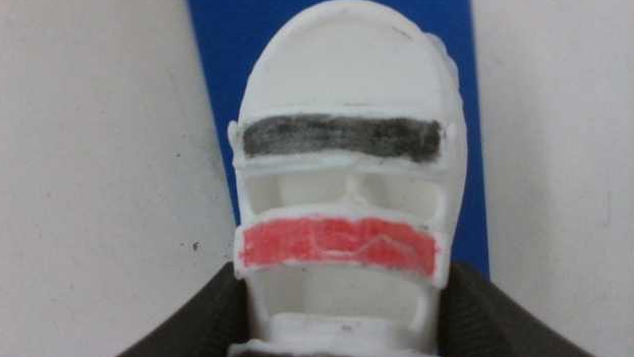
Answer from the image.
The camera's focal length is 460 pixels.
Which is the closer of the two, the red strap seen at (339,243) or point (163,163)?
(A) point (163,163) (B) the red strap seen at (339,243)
B

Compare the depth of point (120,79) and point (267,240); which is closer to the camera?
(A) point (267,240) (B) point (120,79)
A

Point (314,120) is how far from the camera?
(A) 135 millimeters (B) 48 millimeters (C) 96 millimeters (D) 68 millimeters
C

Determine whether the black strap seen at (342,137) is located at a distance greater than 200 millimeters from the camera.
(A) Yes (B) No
B

